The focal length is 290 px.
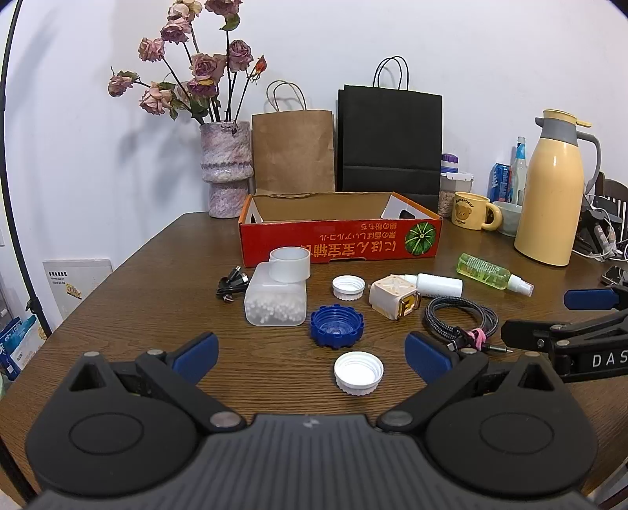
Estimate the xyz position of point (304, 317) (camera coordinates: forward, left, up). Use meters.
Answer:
(0.312, 0.009, -0.060)

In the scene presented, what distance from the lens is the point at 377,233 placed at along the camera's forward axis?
44.7 cm

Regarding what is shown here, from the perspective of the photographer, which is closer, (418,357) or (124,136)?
(418,357)

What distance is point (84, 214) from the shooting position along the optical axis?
31.02 inches

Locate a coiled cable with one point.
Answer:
(461,320)

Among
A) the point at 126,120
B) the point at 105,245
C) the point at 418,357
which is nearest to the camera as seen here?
the point at 418,357

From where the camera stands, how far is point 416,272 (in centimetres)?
43.3

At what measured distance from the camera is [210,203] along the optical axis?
0.71m

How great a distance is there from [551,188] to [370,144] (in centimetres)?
42.2

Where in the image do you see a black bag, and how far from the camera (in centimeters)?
(391, 143), 64.7 centimeters

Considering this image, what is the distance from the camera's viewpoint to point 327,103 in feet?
2.31

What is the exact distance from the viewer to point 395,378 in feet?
0.77

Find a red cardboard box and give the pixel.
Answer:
(340, 242)

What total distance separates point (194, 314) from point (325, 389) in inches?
7.33

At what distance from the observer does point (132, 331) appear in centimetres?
28.7

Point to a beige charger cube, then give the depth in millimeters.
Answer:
[393,296], 308 millimeters

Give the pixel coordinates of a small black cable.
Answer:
[232, 285]

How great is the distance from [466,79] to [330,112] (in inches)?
17.69

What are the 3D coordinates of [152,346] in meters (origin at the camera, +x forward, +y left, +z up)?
(0.267, 0.169, -0.089)

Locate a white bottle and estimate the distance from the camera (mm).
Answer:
[438, 285], 345 mm

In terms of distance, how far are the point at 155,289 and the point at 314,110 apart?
0.56 metres

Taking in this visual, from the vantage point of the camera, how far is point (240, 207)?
71.3 cm

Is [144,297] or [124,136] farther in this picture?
[124,136]
